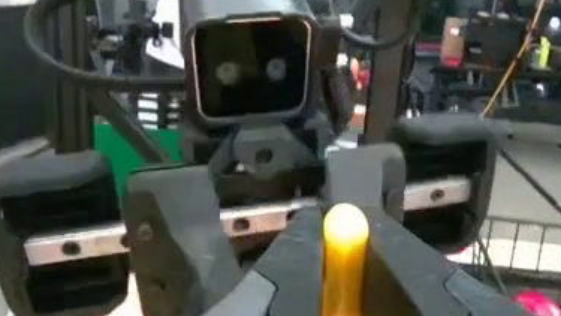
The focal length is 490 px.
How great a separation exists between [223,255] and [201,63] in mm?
67

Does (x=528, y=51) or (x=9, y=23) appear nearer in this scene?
(x=9, y=23)

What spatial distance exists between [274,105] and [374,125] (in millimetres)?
352

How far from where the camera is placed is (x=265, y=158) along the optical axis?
0.185 meters

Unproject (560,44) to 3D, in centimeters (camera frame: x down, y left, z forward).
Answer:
(-97.8, -240.7, 403.5)

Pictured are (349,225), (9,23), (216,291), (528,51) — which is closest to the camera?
(349,225)

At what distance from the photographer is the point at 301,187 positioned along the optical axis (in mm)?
190

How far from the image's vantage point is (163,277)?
6.45 inches

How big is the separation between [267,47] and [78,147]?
0.450 meters

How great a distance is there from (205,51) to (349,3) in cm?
22.3

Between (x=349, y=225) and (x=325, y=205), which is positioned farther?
(x=325, y=205)

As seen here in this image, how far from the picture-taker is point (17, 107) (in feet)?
11.023

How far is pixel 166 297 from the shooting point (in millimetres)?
167

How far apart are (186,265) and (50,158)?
6.2 cm

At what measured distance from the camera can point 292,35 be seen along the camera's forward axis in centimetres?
17.4

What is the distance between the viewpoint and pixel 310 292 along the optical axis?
69mm

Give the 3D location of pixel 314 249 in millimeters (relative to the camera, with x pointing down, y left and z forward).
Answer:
(16, -6, 84)

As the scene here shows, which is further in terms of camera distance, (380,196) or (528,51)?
(528,51)

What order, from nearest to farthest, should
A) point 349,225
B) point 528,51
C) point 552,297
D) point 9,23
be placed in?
1. point 349,225
2. point 552,297
3. point 9,23
4. point 528,51

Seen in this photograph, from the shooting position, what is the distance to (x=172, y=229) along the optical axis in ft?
0.509

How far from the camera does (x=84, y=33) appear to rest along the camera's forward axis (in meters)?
0.534

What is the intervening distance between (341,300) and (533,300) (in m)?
0.467

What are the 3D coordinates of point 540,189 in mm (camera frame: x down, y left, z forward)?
(212, -1764, 3208)
